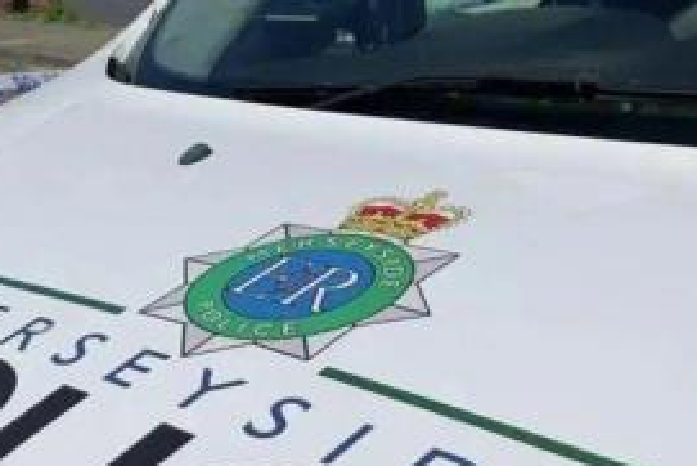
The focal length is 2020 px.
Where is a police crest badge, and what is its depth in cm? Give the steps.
Position in the image: (312, 281)
Edge pixels: (142, 312), (469, 214)
Span in the image = sqrt((469 - 142)**2 + (312 - 214)**2) = 341 px
True span ~ 27.0 cm
Depth = focal length * true span / span in the image = 2020 * 27.0 / 341 = 159.9 cm
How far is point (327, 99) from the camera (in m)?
1.932
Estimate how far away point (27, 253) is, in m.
1.782
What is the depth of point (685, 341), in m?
1.428
